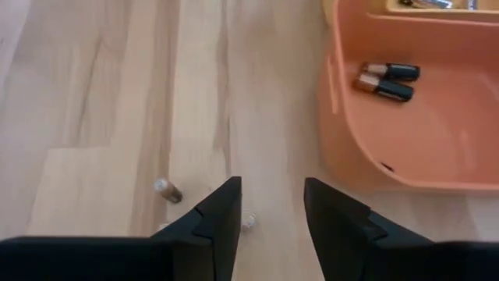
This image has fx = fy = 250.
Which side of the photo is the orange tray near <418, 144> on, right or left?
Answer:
Right.
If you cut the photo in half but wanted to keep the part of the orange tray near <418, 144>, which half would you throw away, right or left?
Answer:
Left.
